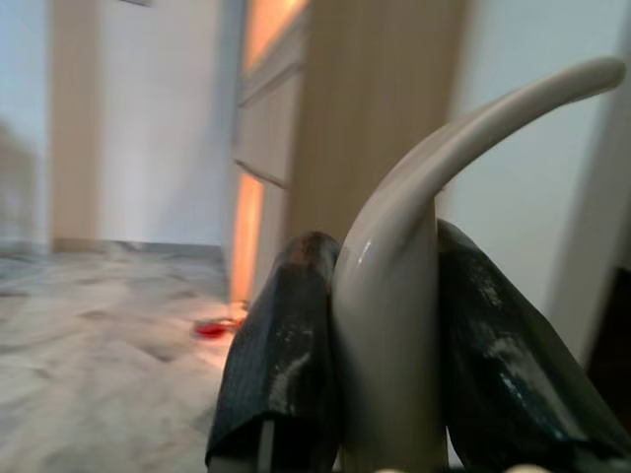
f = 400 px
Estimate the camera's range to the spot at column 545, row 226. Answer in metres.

around 0.811 metres

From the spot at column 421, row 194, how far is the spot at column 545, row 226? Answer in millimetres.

around 874 millimetres

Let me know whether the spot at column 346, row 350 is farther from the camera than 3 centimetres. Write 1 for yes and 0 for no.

1

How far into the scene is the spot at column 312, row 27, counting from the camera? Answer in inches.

around 38.0 inches

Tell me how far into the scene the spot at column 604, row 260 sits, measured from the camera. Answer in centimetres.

around 77.8 centimetres

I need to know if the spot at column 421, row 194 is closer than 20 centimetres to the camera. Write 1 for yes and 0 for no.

1

